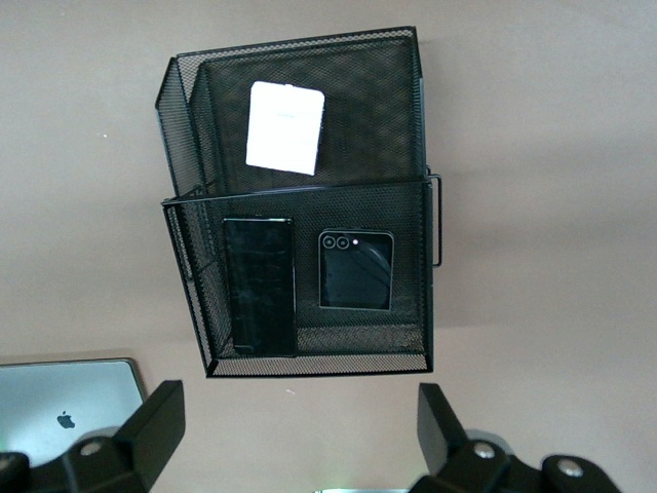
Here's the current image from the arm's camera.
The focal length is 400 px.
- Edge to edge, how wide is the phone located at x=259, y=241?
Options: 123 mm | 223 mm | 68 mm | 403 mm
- 68 mm
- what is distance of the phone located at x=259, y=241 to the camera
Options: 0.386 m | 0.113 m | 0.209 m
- 0.386 m
